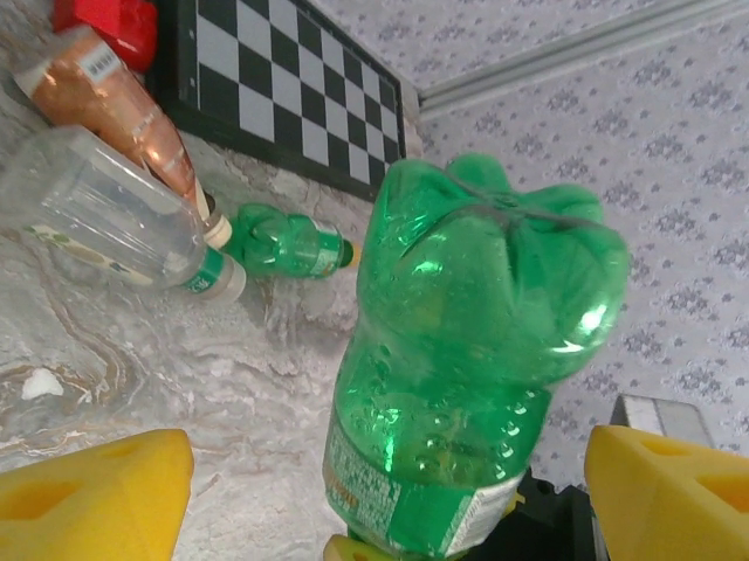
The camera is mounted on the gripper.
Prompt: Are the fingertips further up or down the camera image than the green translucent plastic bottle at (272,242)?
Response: In the camera image, the fingertips appear further down.

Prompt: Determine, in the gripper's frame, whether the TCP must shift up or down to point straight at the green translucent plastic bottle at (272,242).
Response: Go down.

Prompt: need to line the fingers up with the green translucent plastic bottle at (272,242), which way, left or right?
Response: Left, I think.

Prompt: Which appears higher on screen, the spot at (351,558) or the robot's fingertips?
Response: The robot's fingertips are higher in the shot.

